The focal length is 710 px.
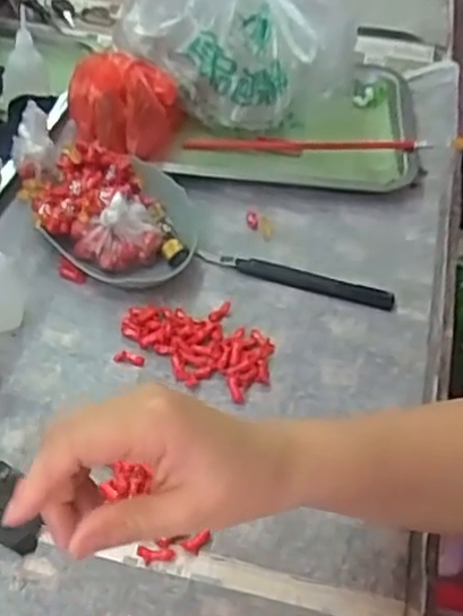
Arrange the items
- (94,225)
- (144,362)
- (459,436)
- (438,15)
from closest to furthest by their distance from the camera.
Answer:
(459,436), (144,362), (94,225), (438,15)

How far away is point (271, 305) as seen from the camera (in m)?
0.579

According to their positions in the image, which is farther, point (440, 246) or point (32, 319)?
point (440, 246)

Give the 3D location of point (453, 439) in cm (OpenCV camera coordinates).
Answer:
(11.5, 7.1, 39.3)

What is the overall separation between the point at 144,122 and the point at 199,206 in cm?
9.9

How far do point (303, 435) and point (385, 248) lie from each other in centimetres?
33.6

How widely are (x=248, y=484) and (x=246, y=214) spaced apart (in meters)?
0.394

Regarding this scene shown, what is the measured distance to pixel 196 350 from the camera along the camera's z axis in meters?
0.527

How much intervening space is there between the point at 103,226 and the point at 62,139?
0.194m

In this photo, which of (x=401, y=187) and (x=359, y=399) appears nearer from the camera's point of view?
(x=359, y=399)

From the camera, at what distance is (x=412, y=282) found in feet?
2.000

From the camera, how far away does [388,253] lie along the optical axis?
24.93 inches

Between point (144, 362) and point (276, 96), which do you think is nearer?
point (144, 362)

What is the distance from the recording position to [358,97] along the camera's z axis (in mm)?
782

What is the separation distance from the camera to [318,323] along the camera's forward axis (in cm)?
56.9

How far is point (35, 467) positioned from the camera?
261 millimetres

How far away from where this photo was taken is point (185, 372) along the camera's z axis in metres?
0.516

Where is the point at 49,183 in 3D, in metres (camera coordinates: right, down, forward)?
(-0.155, -0.103, 0.615)

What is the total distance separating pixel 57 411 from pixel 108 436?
22.7 cm

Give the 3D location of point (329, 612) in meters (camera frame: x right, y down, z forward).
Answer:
(0.058, 0.176, 0.401)

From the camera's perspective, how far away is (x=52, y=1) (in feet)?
2.839

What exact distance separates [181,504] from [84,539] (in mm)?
43

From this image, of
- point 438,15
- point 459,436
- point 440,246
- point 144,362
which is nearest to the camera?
point 459,436
